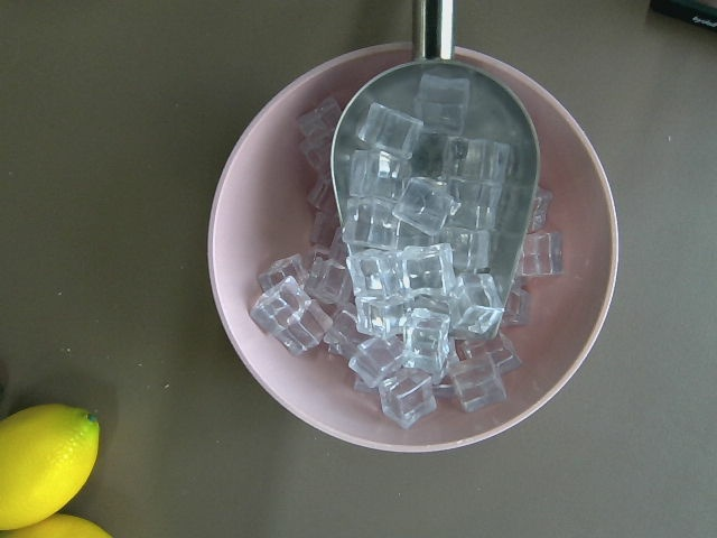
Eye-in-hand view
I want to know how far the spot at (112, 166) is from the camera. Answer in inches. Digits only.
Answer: 13.9
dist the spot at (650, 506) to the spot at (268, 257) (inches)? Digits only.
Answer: 12.3
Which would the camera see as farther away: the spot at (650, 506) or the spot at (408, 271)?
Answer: spot at (650, 506)
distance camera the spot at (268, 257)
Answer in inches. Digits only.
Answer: 12.3
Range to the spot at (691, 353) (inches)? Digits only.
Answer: 13.8
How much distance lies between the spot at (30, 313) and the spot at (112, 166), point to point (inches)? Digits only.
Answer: 4.7
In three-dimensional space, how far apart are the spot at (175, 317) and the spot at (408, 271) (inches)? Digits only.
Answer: 7.3
